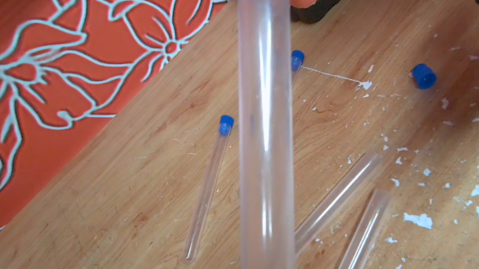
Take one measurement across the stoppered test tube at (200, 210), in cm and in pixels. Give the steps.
Actual size ~ 16.0 cm
Endpoints: (186, 263), (228, 115)
Size in pixels = sqrt((228 - 186)**2 + (263 - 115)**2) = 154 px
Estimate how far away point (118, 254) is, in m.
0.34
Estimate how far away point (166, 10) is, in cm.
53.0
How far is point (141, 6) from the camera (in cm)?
50.2
